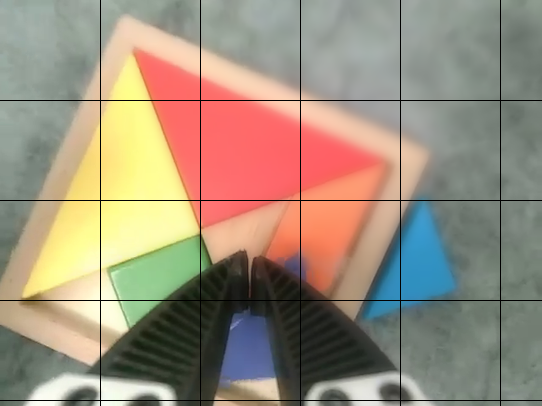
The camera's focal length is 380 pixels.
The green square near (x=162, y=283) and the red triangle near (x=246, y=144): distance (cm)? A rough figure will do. approx. 6cm
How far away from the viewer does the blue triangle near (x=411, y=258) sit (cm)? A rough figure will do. approx. 14cm
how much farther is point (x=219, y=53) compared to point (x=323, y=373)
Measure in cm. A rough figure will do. approx. 7cm
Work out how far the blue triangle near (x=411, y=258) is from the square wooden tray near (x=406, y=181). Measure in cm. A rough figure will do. approx. 3cm
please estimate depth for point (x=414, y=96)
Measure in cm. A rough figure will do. approx. 15cm
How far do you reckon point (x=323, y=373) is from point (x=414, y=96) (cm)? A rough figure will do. approx. 11cm
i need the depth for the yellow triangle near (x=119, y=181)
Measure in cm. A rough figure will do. approx. 14cm
